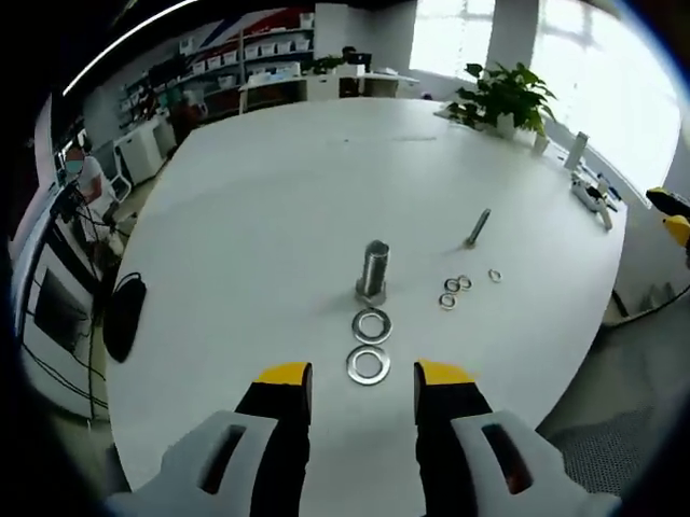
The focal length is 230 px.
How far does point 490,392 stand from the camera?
0.16 m

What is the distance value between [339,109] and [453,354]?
841mm

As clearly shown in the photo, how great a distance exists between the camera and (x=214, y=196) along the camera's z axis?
323 millimetres

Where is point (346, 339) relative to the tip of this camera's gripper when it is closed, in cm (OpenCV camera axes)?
(-0.9, 1.7, 6.8)

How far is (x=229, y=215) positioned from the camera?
291mm

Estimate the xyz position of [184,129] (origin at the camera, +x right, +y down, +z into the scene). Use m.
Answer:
(-2.830, -2.163, 2.382)

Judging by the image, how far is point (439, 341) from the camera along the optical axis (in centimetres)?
19.3

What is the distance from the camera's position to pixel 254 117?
2.157ft

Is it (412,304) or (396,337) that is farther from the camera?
(412,304)

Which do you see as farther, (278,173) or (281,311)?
(278,173)

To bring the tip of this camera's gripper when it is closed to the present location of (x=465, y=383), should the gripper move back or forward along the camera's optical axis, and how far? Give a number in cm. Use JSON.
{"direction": "back", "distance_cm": 5.0}

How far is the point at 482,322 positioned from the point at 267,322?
0.699 ft

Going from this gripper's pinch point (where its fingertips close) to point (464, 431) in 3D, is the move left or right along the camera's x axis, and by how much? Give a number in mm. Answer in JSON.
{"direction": "right", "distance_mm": 34}

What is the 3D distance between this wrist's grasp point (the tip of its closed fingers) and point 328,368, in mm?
67

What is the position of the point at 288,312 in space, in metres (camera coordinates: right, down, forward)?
(-0.067, 0.047, 0.205)

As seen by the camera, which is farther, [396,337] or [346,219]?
[346,219]

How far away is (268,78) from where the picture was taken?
2.01 meters

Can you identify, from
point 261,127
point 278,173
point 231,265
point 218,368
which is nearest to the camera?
point 218,368

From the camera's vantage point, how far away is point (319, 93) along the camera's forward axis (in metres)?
2.19

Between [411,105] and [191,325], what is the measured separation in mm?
1121

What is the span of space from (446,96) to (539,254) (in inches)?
136.19

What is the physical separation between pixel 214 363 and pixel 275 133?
576 millimetres

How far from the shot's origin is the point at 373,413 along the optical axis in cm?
15.3

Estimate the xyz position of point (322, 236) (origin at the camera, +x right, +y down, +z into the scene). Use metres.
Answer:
(-0.044, -0.032, 0.271)

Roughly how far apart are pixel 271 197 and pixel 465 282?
0.958ft

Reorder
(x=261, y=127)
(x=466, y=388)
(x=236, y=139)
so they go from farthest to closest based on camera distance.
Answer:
(x=261, y=127) > (x=236, y=139) > (x=466, y=388)

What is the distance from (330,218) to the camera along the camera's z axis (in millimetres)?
292
